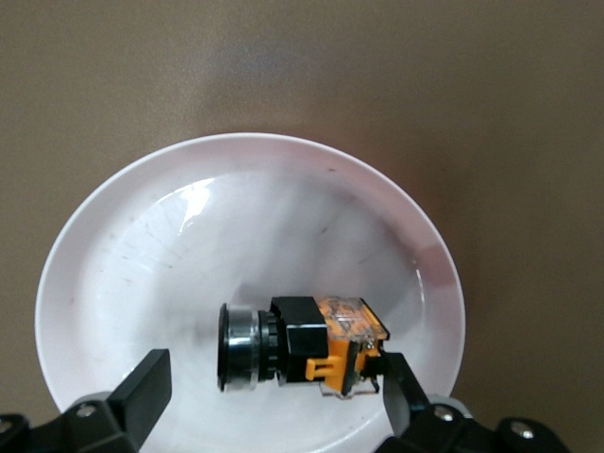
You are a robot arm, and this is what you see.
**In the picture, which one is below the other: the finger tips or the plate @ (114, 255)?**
the finger tips

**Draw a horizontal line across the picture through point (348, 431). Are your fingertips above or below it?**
above

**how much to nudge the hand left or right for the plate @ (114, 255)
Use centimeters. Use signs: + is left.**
+7

